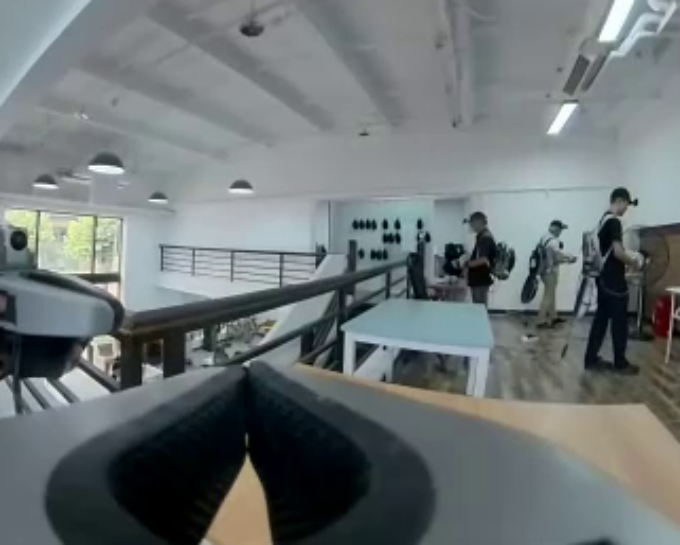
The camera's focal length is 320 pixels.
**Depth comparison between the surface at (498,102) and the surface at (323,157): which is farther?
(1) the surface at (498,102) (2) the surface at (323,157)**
(2)

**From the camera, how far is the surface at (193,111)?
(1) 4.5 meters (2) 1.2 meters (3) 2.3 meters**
(1)

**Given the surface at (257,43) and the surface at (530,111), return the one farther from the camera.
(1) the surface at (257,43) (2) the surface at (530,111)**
(2)

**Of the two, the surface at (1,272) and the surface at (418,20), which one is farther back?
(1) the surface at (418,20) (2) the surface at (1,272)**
(1)

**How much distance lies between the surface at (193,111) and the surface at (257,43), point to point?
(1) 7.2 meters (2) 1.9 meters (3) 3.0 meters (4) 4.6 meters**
(2)

